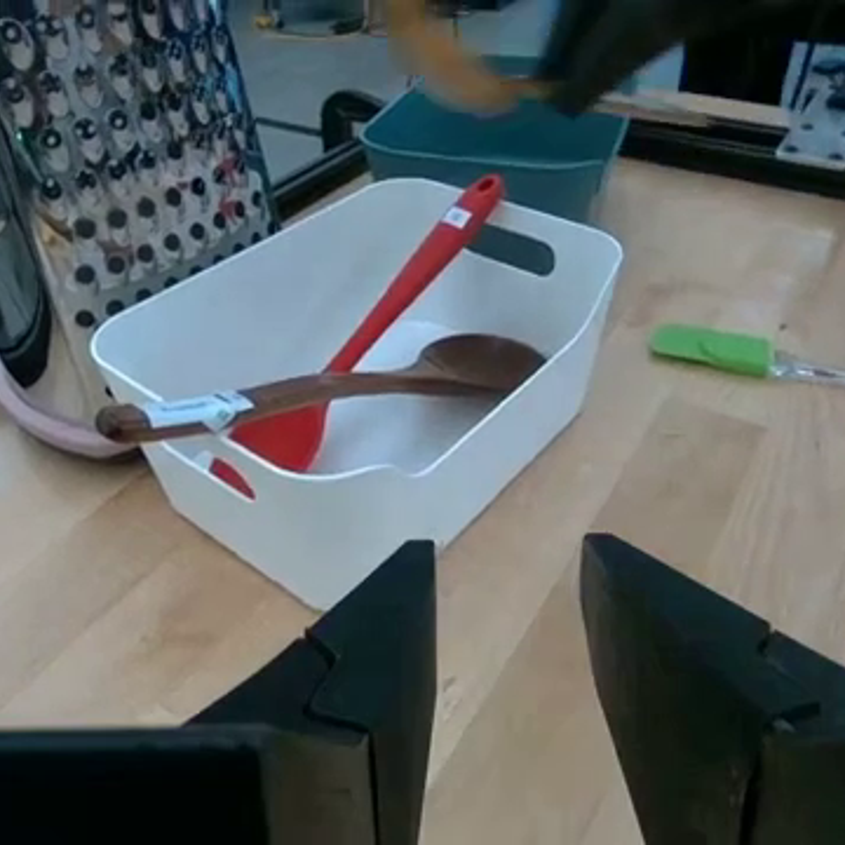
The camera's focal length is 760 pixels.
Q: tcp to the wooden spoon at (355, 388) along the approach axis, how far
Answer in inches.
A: 7.6
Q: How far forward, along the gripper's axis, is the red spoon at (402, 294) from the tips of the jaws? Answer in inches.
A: 9.9
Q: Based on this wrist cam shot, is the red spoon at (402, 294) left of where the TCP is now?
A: yes
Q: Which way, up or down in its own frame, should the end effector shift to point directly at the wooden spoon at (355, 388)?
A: down
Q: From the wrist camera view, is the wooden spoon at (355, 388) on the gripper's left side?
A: yes
